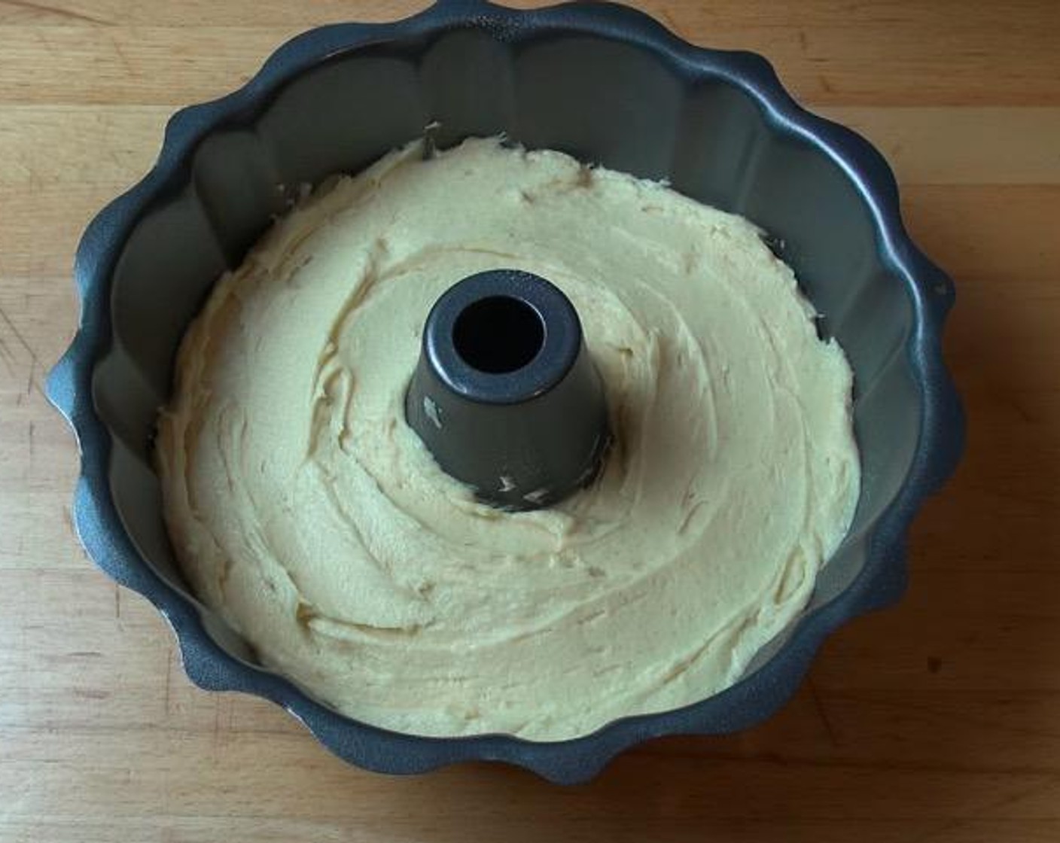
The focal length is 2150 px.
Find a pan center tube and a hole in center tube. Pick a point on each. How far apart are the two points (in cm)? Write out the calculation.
Pan center tube: at (509, 391), depth ≈ 56.4 cm
Hole in center tube: at (498, 334), depth ≈ 59.0 cm
Gap across the image ≈ 1.6 cm
Depth gap = 59.0 − 56.4 = 2.6 cm
Straight-line distance = √(gap across the image² + depth gap²) = √(1.6² + 2.6²) = 3.1 cm
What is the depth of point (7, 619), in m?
0.62
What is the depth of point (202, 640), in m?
0.54
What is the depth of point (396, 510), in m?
0.60
